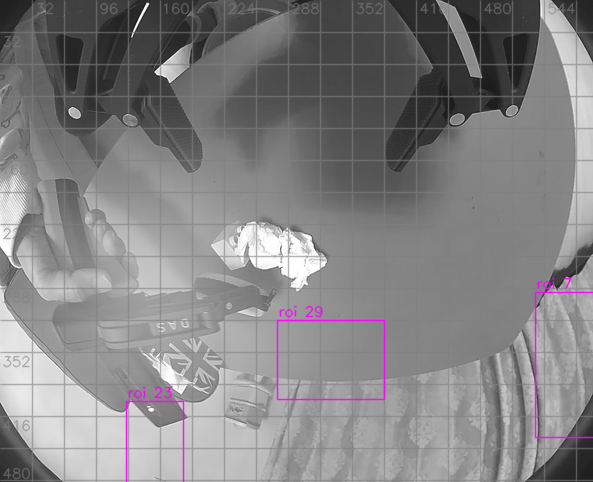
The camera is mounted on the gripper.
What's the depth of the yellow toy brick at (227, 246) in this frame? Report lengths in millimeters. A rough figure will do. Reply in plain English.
Maybe 192 mm.
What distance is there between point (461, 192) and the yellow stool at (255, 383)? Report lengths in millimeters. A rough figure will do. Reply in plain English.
1549 mm or so.
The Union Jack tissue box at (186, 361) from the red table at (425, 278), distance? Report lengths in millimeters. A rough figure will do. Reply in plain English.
It's about 445 mm.
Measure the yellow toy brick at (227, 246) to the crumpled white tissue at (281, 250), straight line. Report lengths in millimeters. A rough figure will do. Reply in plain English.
Roughly 47 mm in a straight line.
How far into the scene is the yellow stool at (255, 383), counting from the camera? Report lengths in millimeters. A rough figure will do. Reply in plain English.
Somewhere near 1232 mm.
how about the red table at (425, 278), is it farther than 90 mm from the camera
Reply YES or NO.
YES
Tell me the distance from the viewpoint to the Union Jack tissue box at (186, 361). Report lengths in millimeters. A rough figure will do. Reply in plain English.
Roughly 369 mm.
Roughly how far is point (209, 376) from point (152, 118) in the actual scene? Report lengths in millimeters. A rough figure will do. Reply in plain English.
Roughly 525 mm in a straight line.
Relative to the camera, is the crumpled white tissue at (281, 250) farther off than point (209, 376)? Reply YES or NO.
NO
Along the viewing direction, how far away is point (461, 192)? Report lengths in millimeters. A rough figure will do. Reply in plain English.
Roughly 142 mm from the viewpoint.
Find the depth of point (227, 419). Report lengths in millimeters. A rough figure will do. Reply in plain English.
1041 mm, roughly.
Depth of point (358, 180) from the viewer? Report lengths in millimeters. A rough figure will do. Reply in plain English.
About 162 mm from the camera.
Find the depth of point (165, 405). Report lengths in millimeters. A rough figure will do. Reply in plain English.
116 mm.
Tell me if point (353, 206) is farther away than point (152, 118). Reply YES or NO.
YES
